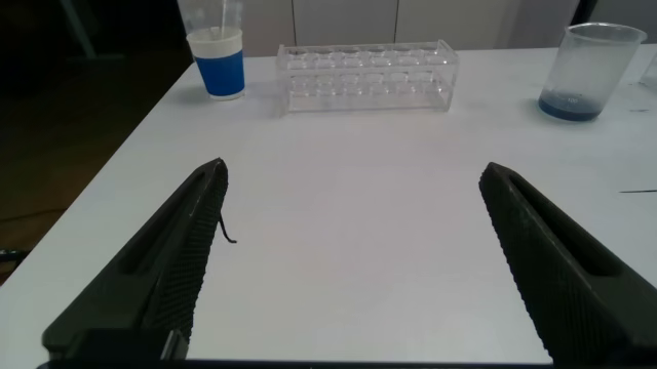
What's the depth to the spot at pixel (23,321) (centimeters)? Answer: 24.2 centimeters
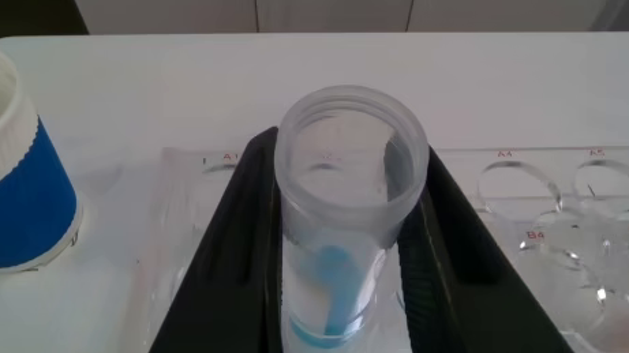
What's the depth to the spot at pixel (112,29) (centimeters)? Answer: 95.9 centimeters
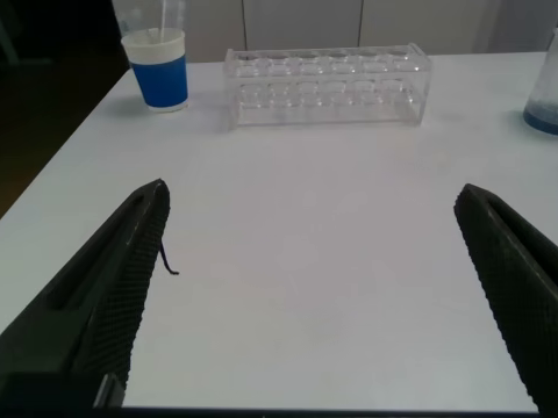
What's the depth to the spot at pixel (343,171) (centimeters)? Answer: 39.0 centimeters
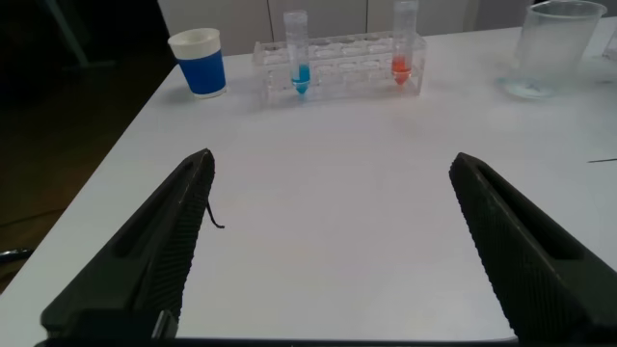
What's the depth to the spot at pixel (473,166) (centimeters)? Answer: 10.3 centimeters
